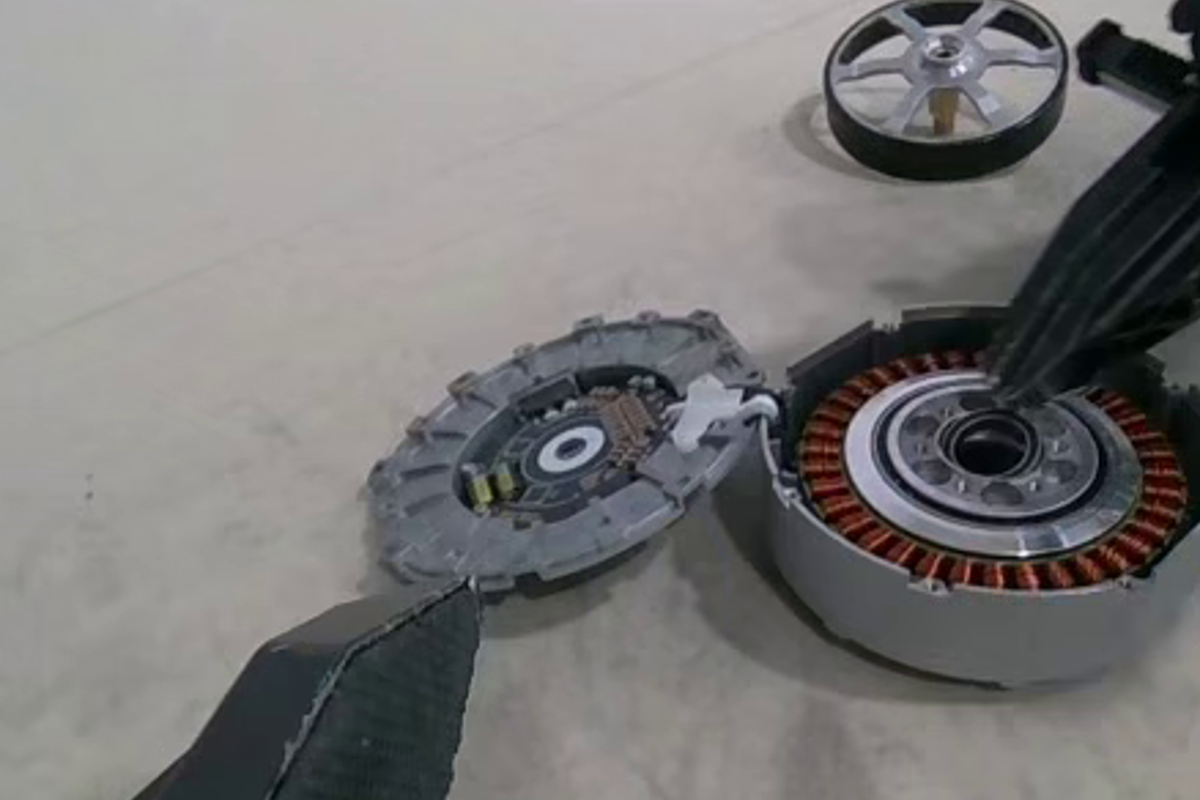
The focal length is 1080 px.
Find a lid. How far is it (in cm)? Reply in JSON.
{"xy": [563, 442], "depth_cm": 24.2}
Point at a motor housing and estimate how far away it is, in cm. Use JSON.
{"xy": [990, 494], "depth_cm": 20.1}
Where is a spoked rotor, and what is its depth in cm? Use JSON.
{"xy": [943, 83], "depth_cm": 33.6}
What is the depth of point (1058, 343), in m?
0.21
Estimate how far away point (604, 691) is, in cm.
20.3
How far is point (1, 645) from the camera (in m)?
0.22
